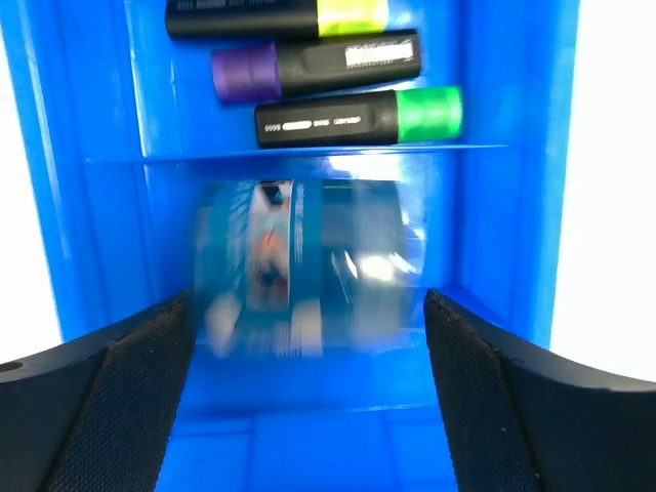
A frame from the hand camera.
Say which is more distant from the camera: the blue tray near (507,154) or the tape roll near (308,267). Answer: the blue tray
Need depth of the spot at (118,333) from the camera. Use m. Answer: 0.098 m
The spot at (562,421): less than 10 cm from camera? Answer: yes
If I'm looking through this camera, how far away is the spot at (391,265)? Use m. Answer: 0.141 m
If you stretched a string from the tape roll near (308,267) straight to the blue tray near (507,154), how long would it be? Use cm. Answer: 10.4 cm
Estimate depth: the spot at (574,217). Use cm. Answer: 24.1 cm
